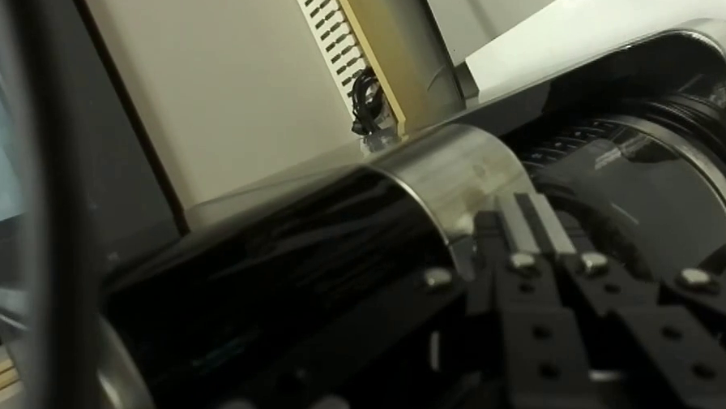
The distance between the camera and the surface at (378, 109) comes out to 0.584 meters.
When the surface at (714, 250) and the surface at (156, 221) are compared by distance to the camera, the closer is the surface at (714, 250).
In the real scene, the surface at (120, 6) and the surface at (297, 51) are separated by 0.165 meters, point to point.
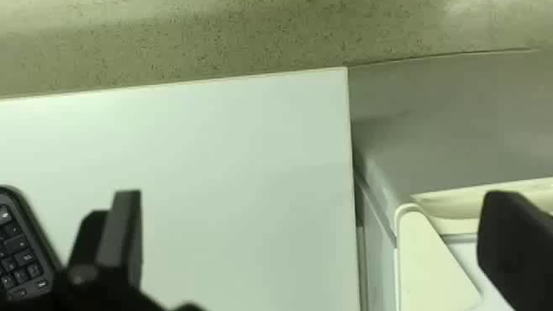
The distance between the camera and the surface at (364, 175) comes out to 0.742 meters.
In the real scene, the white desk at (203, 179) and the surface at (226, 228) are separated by 0.067 meters, point to point.
